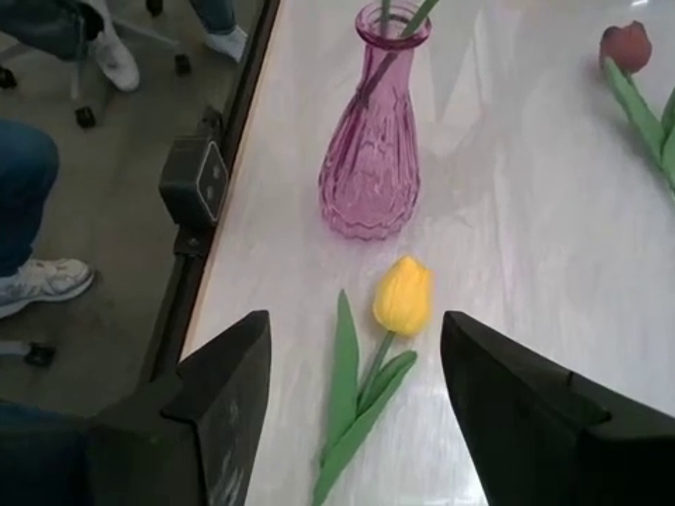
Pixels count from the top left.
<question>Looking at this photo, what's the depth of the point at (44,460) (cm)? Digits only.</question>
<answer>3.4</answer>
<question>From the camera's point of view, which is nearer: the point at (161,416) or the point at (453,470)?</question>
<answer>point at (161,416)</answer>
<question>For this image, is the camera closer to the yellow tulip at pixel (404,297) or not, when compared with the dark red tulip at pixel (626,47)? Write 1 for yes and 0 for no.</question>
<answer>1</answer>
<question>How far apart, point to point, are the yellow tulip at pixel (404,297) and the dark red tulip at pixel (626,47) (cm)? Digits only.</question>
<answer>31.7</answer>
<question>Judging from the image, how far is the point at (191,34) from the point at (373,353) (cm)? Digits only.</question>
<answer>200.1</answer>
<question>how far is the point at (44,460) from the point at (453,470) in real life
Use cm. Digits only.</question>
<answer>25.3</answer>
